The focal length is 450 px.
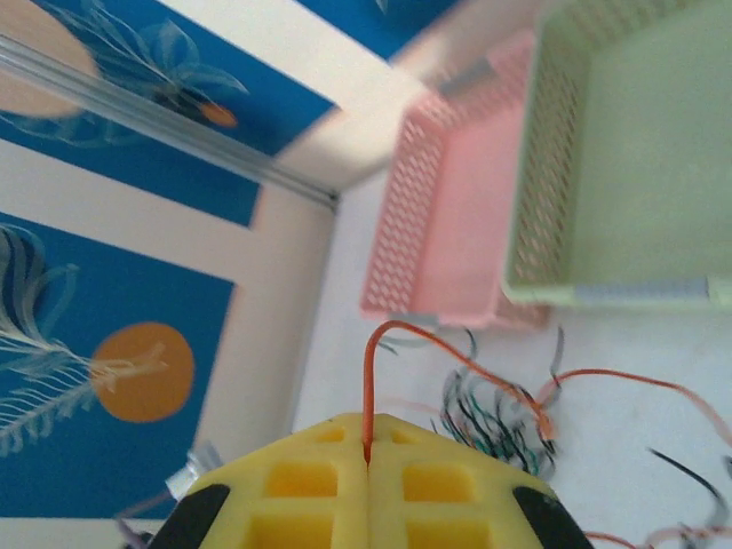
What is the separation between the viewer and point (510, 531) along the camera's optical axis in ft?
0.18

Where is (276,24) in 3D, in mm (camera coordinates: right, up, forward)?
(-107, 305, 545)

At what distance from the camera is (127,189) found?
755mm

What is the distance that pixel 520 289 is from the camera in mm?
349

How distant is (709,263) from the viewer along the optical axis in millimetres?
317

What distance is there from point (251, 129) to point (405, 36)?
362 millimetres

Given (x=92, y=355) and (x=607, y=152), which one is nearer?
(x=607, y=152)

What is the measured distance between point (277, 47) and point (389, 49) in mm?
148

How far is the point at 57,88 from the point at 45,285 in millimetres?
315

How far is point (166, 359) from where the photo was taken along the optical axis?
754 millimetres

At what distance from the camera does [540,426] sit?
1.278ft

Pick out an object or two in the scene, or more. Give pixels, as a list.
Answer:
- orange strand [368,373]

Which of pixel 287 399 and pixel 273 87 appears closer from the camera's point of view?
pixel 273 87

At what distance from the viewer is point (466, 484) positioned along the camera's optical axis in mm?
69

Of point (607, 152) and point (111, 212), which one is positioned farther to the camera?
point (111, 212)

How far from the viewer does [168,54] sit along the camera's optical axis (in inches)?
24.97

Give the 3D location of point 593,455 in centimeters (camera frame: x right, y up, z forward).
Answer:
(17.9, -14.1, 34.7)

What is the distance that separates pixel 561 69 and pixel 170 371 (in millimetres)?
710
